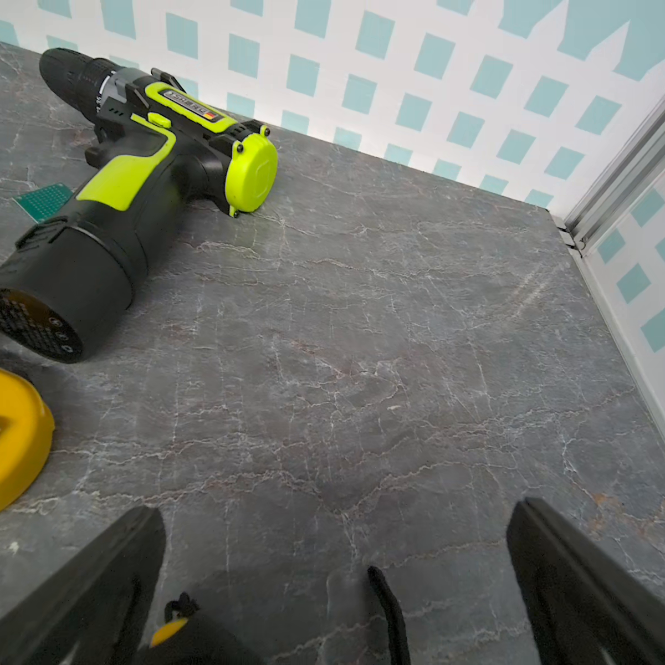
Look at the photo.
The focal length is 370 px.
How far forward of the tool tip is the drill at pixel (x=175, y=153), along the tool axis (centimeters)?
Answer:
Estimated 19.1 cm.
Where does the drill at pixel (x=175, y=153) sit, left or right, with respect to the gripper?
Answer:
Left, no doubt.
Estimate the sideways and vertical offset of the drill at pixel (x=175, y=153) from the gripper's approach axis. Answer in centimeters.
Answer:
Move the gripper 10.3 cm left and 7.2 cm up.
